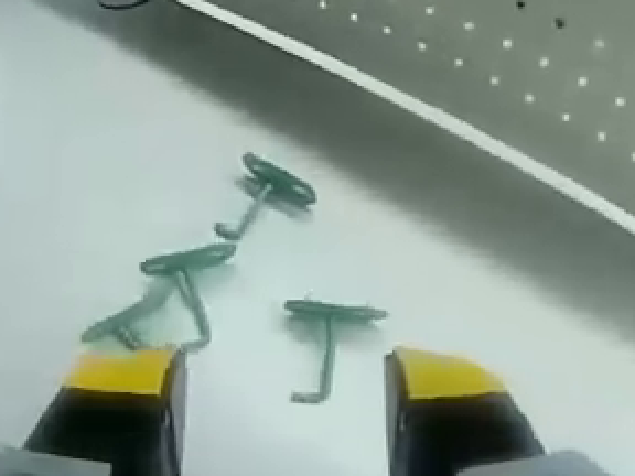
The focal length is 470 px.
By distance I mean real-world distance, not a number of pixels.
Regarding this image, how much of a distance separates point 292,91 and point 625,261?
25.1 centimetres

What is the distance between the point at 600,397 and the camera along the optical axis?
0.633 ft

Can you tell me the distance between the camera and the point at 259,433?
175mm

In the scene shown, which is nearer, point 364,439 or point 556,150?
point 364,439

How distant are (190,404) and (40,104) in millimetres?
228

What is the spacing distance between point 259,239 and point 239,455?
10.7 cm

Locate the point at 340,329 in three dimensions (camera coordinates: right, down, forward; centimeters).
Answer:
(1.1, 4.2, 20.8)

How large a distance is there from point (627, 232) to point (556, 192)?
2.32 inches

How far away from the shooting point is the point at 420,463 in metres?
0.077

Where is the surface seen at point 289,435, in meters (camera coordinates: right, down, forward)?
(-0.009, 0.080, 0.176)

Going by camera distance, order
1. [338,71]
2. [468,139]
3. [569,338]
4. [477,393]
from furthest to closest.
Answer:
[338,71] → [468,139] → [569,338] → [477,393]

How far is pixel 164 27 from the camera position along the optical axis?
0.346 meters

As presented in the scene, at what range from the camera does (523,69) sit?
0.242 m

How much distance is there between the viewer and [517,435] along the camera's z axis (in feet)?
0.253

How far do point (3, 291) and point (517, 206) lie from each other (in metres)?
0.285

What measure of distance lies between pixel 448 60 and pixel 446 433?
24.4 cm

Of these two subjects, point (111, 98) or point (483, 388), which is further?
point (111, 98)

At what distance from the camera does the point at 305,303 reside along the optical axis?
0.203 meters

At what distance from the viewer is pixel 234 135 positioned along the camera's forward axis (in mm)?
275

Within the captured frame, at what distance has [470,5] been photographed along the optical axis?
235mm

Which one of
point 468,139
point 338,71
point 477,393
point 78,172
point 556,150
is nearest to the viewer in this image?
point 477,393

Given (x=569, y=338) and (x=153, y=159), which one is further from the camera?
(x=153, y=159)

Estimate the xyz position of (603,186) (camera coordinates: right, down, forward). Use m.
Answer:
(0.182, -0.023, 0.257)
